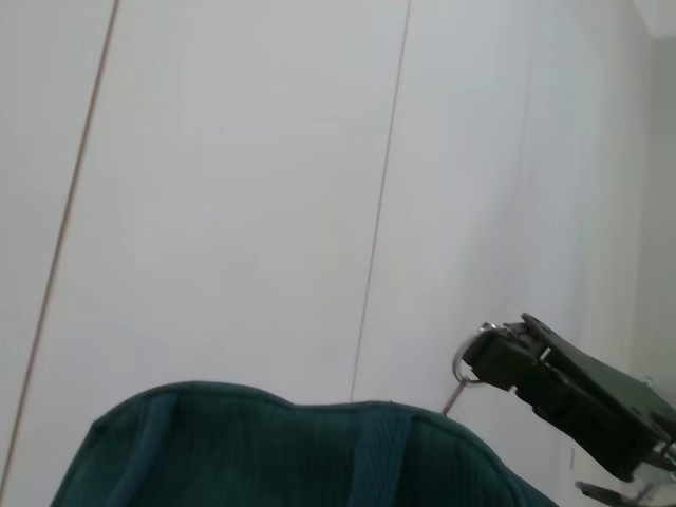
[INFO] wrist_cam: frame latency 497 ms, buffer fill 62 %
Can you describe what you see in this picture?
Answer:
A dark green fabric item with strap-like bands sits at the bottom of the view, with a black gripper and a metal ring to its right, in front of a plain white panelled surface.
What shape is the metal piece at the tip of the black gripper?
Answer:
A round ring
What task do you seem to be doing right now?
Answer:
You seem to be pulling on a ring attached to a dark green fabric item, perhaps to work its zip.
What's the camera depth reading for the spot at 574,73?
Answer:
123.4 cm
What's the range from the camera to the spot at 484,66?
Answer:
96.0 cm
Who's farther from the camera here, the spot at 587,324 or the spot at 225,75?
Answer:
the spot at 587,324
Out of the spot at 519,206 and the pale panelled wall located at 233,190, which is closer in?
Answer:
the pale panelled wall located at 233,190
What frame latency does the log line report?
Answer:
The log line reports a frame latency of 497 ms.
